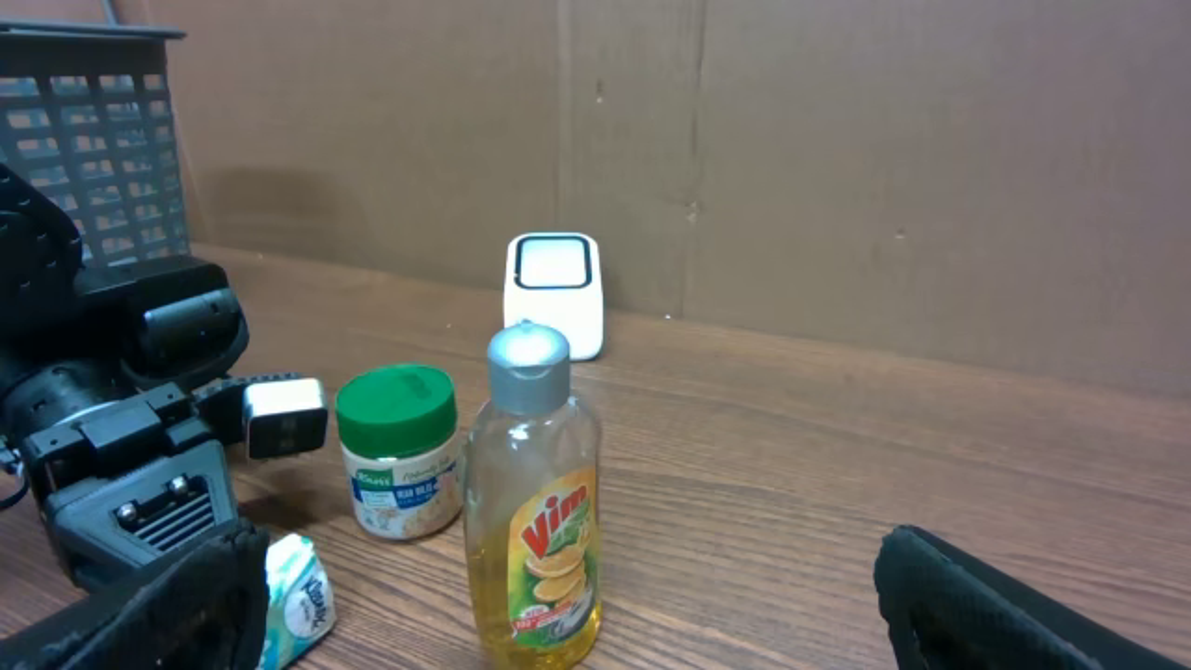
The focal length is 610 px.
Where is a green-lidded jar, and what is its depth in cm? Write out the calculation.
Location: (395, 402)
Opposite edges: (390, 368), (414, 537)
Span in pixels = sqrt((414 - 390)**2 + (537 - 368)**2) = 171 px
Physical span ~ 9.9 cm
Depth = focal length * physical span / span in pixels = 610 * 9.9 / 171 = 35.3 cm
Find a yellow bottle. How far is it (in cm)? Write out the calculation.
Location: (531, 453)
Opposite edges: (464, 495), (598, 495)
Span in pixels = 598 - 464 = 134 px
Physical span ~ 5.4 cm
Depth = focal length * physical span / span in pixels = 610 * 5.4 / 134 = 24.6 cm
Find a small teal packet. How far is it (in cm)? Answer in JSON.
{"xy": [300, 620], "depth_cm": 27.5}
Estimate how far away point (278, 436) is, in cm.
32.2
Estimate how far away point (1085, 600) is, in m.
0.32
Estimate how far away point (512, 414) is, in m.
0.23
